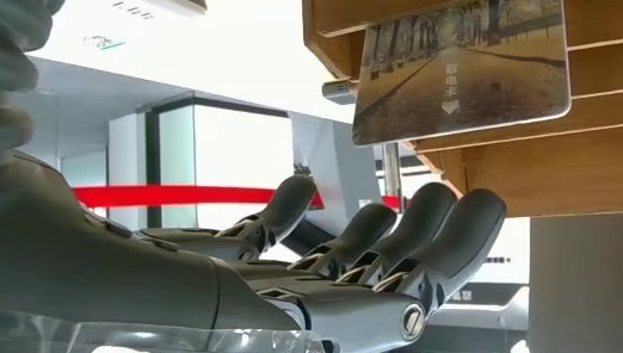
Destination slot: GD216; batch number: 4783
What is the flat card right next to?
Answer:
The card is right next to a brown slatted object that looks wooden.
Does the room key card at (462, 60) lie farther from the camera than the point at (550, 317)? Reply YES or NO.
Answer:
NO
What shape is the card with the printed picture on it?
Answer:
The card is a rectangle with rounded corners.
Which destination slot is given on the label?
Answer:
Slot GD216
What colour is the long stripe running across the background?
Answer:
The stripe is red.
